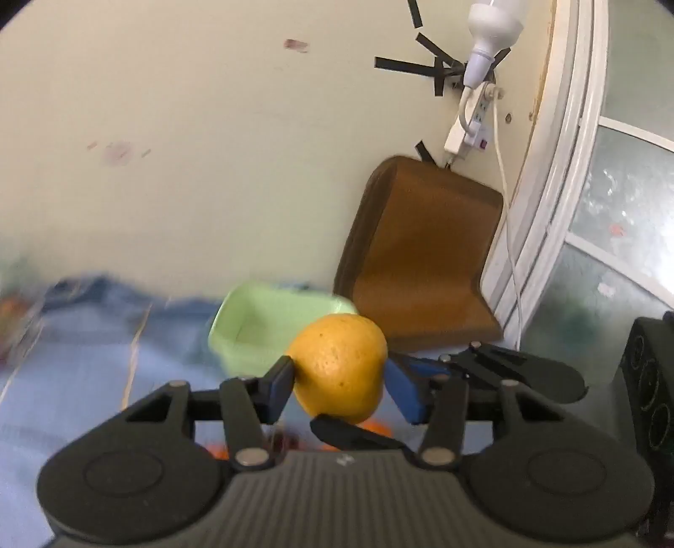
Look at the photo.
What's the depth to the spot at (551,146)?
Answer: ~54 centimeters.
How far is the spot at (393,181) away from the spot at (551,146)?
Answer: ~44 centimeters.
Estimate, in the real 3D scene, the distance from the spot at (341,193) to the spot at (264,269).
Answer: ~16 centimeters.
